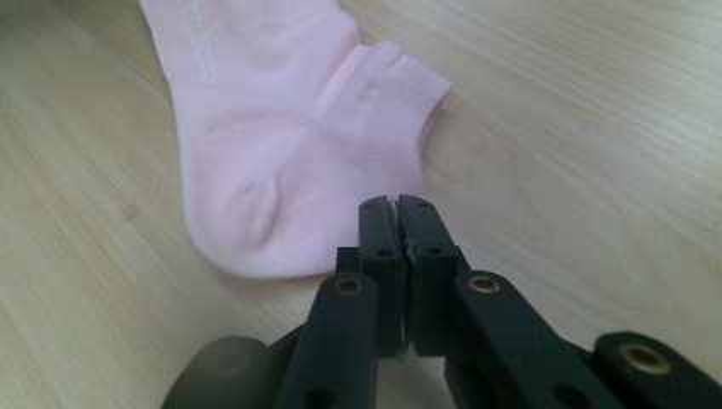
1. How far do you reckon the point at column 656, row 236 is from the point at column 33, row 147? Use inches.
~9 inches
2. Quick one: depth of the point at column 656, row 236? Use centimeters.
~11 centimeters
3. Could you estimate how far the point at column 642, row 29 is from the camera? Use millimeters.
~161 millimeters
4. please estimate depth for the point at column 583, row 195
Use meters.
~0.12 meters
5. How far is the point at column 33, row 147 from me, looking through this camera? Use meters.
~0.14 meters
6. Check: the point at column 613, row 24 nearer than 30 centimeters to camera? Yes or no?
yes
